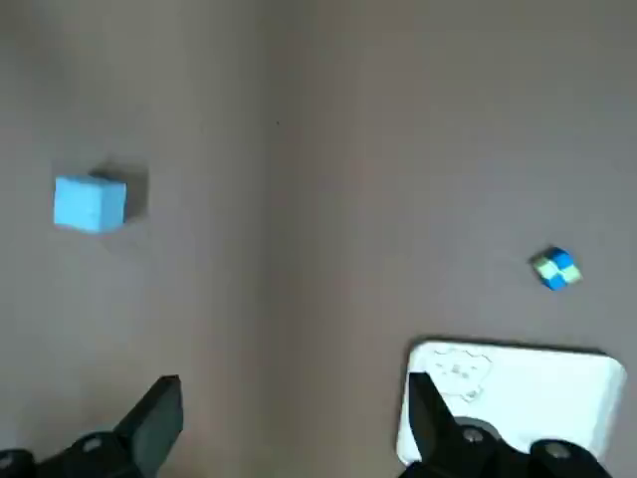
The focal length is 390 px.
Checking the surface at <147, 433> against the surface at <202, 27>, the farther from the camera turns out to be the surface at <202, 27>.
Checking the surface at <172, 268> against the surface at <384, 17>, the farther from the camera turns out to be the surface at <172, 268>.
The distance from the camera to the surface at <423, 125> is 19.4 in.
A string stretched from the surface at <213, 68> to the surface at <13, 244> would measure 15.3 in.
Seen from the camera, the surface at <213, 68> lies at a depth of 19.3 in.
